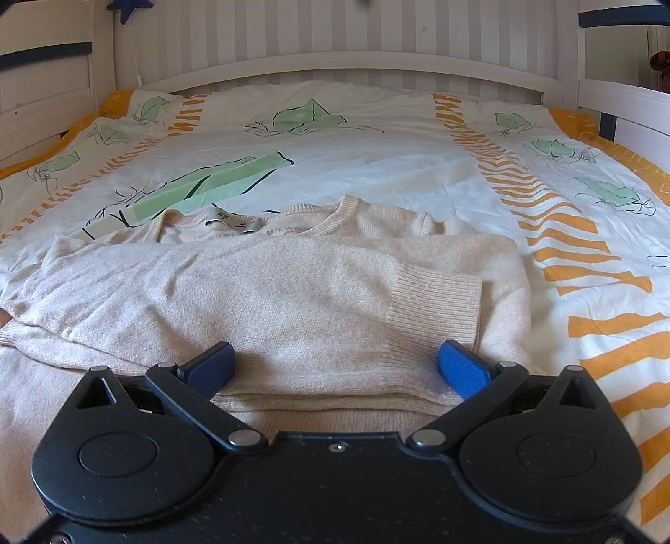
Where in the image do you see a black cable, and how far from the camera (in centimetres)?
No black cable visible

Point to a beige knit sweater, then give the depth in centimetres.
column 268, row 288, 16.5 centimetres

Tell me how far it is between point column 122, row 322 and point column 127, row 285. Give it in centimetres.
Around 4.2 centimetres

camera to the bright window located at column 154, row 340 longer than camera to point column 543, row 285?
Not in this picture

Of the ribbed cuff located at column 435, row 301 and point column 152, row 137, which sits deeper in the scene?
Point column 152, row 137

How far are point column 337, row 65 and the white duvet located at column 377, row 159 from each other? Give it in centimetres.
Around 74.1 centimetres

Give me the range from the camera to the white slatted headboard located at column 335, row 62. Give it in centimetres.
Around 90.3 centimetres

